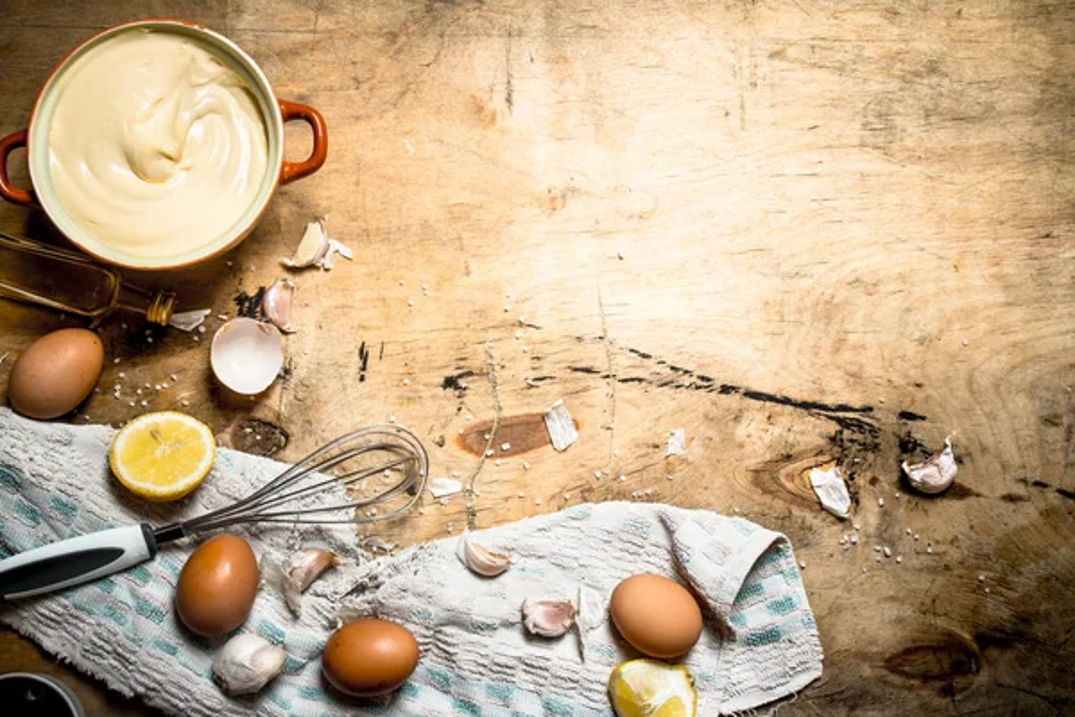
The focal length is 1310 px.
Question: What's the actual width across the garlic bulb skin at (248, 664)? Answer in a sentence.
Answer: A grasp on the garlic bulb skin at (248, 664) requires a jaw opening of about 4.1 centimeters.

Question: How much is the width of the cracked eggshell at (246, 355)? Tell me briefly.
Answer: For the cracked eggshell at (246, 355), the width is 4.2 centimeters.

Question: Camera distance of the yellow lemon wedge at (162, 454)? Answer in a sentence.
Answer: The camera sees the yellow lemon wedge at (162, 454) at a depth of 73.1 centimeters.

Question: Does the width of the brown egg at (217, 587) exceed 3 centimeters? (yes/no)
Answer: Yes

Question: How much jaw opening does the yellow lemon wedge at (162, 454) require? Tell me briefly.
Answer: The yellow lemon wedge at (162, 454) measures 4.9 centimeters across.

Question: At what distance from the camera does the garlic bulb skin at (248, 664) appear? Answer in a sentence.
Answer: The camera sees the garlic bulb skin at (248, 664) at a depth of 71.4 centimeters.

